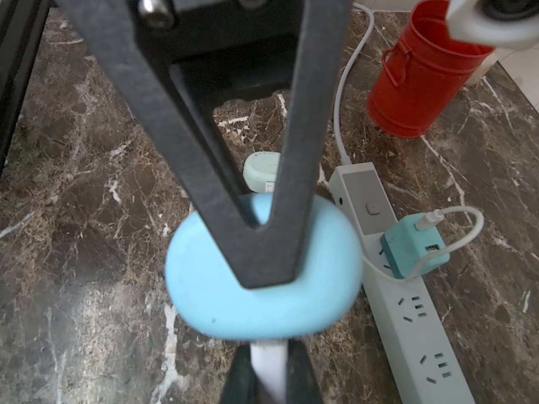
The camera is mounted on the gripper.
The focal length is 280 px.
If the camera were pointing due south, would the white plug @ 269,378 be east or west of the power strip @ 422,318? east
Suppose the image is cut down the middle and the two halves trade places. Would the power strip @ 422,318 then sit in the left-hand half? yes
